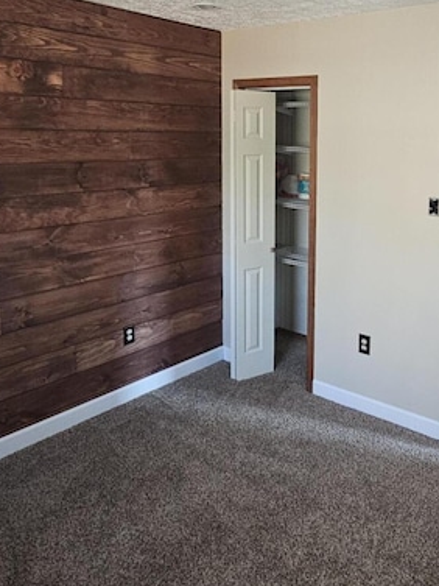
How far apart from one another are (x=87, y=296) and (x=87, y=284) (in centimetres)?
8

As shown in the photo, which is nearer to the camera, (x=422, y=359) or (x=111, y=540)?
(x=111, y=540)

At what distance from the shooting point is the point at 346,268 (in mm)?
3332

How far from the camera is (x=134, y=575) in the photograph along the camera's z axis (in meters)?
2.40

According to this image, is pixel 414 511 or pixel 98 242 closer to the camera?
pixel 414 511

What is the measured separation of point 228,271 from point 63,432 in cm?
148

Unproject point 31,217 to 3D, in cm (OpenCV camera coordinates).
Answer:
(-99, -44, 304)

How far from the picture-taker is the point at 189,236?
12.6 ft

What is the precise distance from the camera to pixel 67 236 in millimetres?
3212

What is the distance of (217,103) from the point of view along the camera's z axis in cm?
372

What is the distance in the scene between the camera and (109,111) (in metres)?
3.18

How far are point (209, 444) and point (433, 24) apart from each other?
2637mm

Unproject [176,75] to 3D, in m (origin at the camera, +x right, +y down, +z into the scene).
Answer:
(-0.28, -1.46, 3.43)

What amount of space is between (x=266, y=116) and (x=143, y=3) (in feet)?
3.74

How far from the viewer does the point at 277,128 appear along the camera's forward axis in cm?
429

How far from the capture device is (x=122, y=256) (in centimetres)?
350

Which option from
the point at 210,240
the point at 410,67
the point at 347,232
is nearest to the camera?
the point at 410,67

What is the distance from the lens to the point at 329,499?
2.72 m

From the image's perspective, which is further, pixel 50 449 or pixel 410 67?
pixel 50 449

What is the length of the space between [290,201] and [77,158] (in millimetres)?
1733

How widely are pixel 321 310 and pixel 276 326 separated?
1.48 metres

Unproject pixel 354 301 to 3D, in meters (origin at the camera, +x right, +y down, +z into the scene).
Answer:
(0.87, 0.03, 3.34)

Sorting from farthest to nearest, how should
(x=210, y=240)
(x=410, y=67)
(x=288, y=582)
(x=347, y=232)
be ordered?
(x=210, y=240), (x=347, y=232), (x=410, y=67), (x=288, y=582)
